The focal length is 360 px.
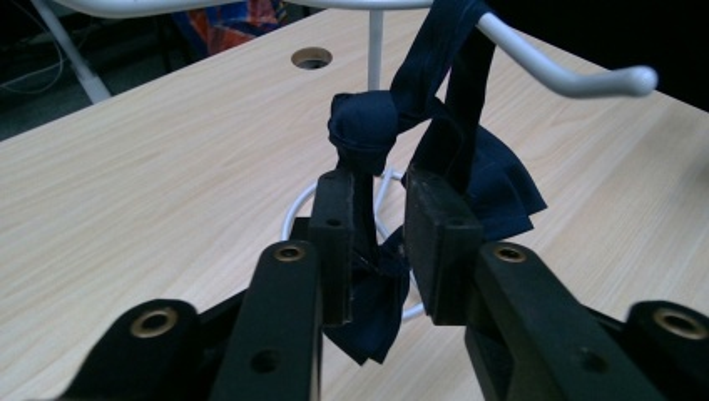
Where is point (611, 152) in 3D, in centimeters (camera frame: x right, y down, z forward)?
(24.6, -4.6, 34.6)

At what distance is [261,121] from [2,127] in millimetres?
1433

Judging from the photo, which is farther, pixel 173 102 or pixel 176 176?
pixel 173 102

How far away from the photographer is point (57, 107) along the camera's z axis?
1.309 m

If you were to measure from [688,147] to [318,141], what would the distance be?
36.0 cm

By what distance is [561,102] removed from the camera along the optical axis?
39.1 centimetres

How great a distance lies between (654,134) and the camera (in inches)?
14.27

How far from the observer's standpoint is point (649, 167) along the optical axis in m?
0.334

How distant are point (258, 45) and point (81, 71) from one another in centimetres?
128.6

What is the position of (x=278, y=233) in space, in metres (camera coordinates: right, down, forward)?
(-0.060, 0.025, 0.285)

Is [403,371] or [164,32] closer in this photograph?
[403,371]

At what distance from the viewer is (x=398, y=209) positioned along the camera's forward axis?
30.0 cm

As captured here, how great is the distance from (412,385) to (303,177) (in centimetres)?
18.4

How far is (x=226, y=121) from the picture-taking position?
36.3cm

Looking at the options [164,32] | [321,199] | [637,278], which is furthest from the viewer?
[164,32]

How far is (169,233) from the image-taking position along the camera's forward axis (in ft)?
0.929

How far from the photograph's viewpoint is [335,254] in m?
0.080
